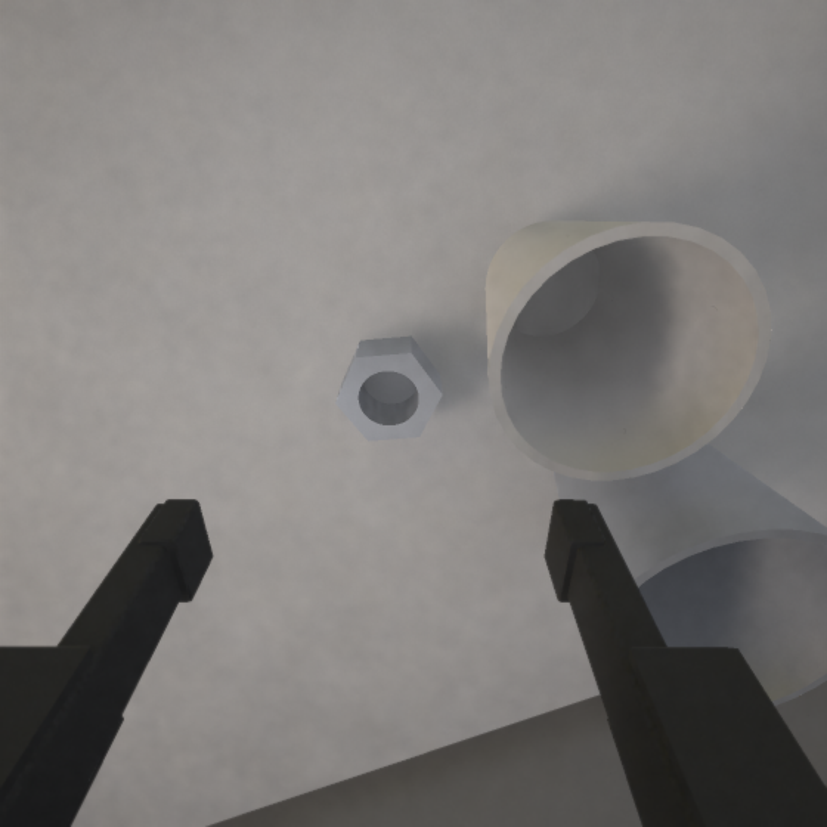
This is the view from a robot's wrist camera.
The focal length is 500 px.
Let me know if the cup at pixel (620, 343) or the cup at pixel (730, 581) is nearer to the fingertips. -> the cup at pixel (620, 343)
How far is the point at (542, 578) displaced sideways from the gripper fingers? Roughly is fine. -> 0.08 metres to the right
left or right to line up w/ the point at (216, 102)? -> left
If the end effector should aim straight at the point at (247, 39), what in-plane move is needed? Roughly is fine. -> 0.05 metres to the left, 0.12 metres up
